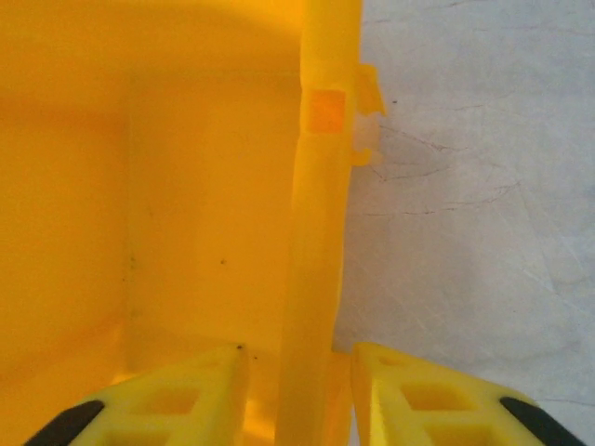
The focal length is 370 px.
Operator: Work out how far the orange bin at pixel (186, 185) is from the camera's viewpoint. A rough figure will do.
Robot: The camera is separated from the orange bin at pixel (186, 185) by 16cm.
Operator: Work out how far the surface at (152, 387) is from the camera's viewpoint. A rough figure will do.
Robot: The camera is separated from the surface at (152, 387) by 7cm.
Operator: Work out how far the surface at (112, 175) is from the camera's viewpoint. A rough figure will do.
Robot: The camera is separated from the surface at (112, 175) by 16cm.
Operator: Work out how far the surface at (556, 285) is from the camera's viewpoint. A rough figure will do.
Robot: The camera is separated from the surface at (556, 285) by 13cm.
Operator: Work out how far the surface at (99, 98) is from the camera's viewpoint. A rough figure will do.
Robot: The camera is separated from the surface at (99, 98) by 14cm.
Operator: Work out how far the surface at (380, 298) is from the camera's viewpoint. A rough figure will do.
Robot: The camera is separated from the surface at (380, 298) by 14cm.
